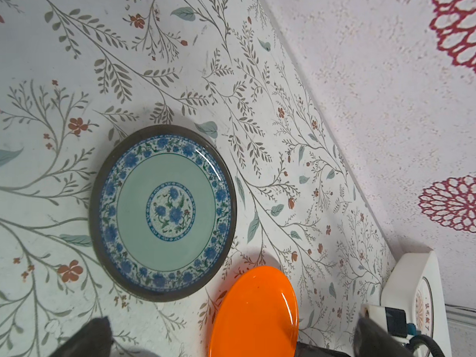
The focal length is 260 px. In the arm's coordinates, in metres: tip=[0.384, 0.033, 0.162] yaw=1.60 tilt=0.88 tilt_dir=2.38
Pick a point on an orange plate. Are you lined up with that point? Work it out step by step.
Orange plate: pixel (257, 330)
Where the gripper would land if it went straight down: (108, 271)
Error right in the picture ≈ 0.179 m
Error up in the picture ≈ -0.091 m
Picture right, in the arm's axes = (cos(yaw), sin(yaw)) = (cos(1.60), sin(1.60)) = (-0.029, 1.000)
Picture up, in the arm's axes = (-sin(yaw), cos(yaw)) = (-1.000, -0.029)
Move = error right * picture right + error up * picture up = 0.179 * (-0.029, 1.000) + (-0.091) * (-1.000, -0.029) = (0.086, 0.182) m
Target = tip + move = (0.384, 0.033) + (0.086, 0.182) = (0.470, 0.215) m
Distance to move = sqrt(0.086^2 + 0.182^2) = 0.201 m
Lined up (within 0.02 m)? 0.201 >= 0.02, so no
